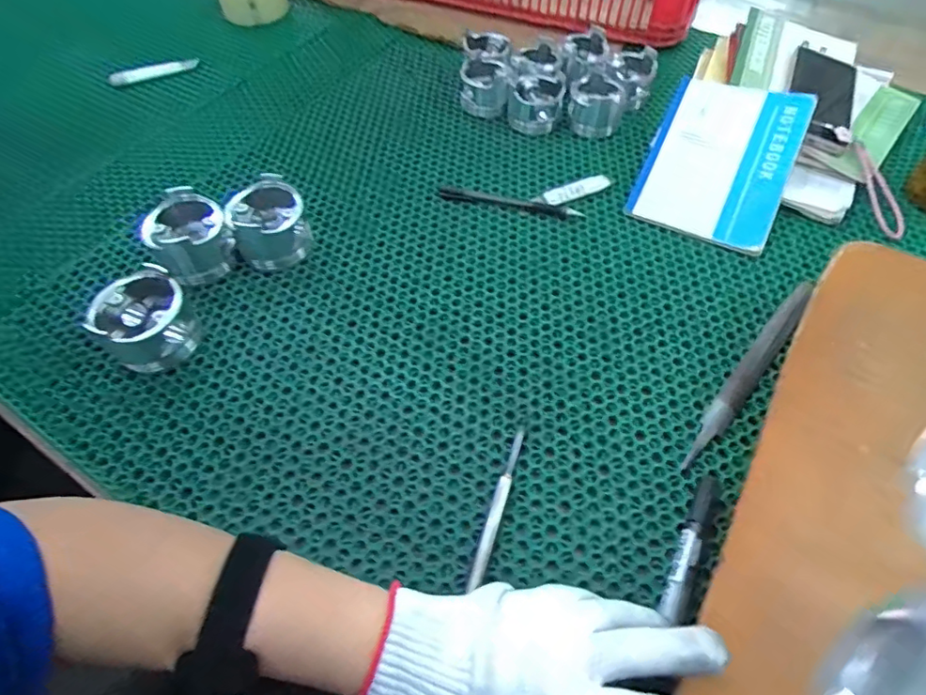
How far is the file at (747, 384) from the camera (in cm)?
45.4
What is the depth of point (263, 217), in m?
0.475
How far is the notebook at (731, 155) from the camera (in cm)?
56.8
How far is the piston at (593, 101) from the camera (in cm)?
63.6
